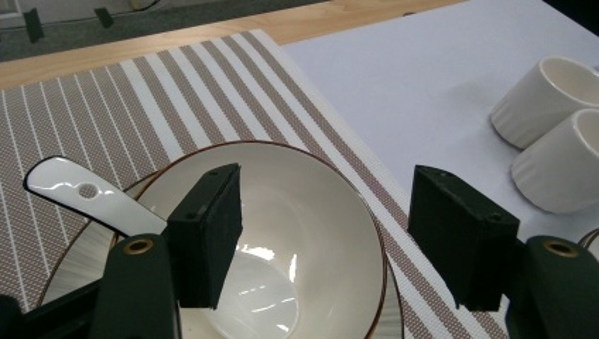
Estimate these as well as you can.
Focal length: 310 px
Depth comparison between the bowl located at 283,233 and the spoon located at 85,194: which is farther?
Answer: the bowl
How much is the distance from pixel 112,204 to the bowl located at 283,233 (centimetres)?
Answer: about 10.2cm
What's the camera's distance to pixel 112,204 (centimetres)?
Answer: about 12.1cm
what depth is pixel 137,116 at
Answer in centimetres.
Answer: about 24.6cm
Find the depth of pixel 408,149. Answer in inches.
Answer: about 10.9in
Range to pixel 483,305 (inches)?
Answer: about 2.9in
